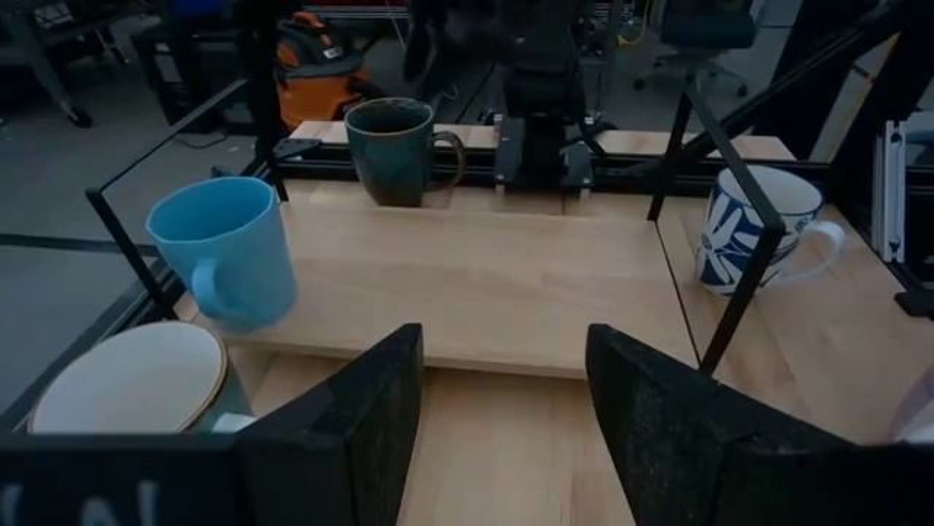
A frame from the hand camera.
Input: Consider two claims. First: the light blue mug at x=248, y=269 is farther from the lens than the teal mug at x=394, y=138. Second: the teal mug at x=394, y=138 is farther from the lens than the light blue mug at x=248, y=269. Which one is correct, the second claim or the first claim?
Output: the second claim
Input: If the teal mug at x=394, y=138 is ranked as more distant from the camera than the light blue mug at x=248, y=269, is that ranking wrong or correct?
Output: correct
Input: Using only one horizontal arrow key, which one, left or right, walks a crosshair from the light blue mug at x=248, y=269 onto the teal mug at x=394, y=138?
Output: right
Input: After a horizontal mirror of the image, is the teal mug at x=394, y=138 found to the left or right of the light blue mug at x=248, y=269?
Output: left
